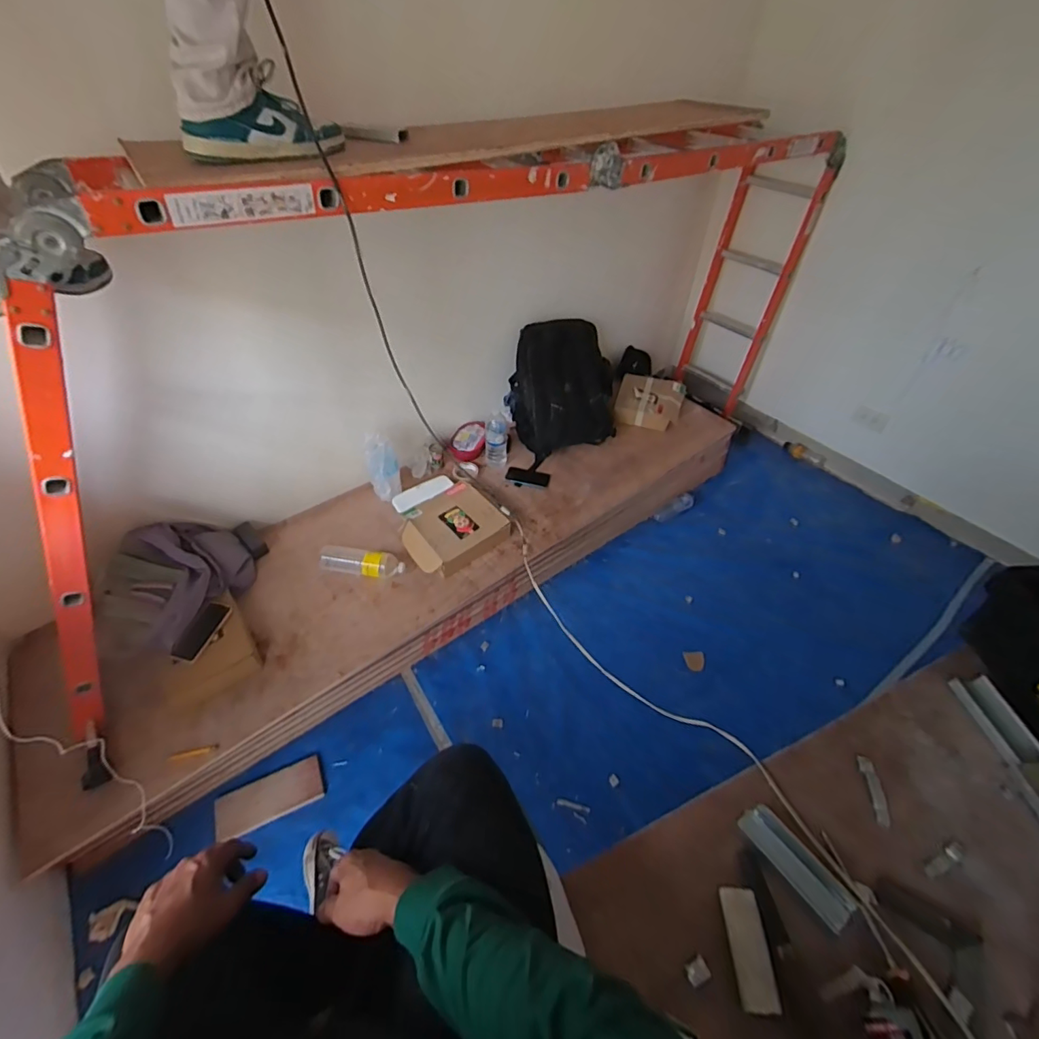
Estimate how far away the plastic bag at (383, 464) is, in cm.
172.1
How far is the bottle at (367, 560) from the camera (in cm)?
154.9
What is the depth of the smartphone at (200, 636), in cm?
134.1
